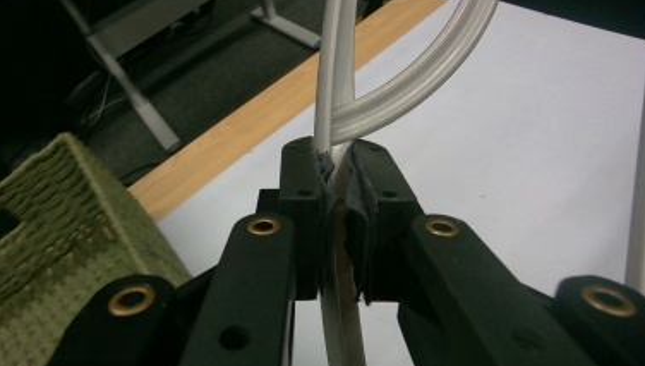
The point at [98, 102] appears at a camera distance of 1.7 meters.
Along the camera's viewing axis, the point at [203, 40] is 1.9 meters out.
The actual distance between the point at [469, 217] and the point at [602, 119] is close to 0.2 meters.
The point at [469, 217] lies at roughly 0.4 meters from the camera.
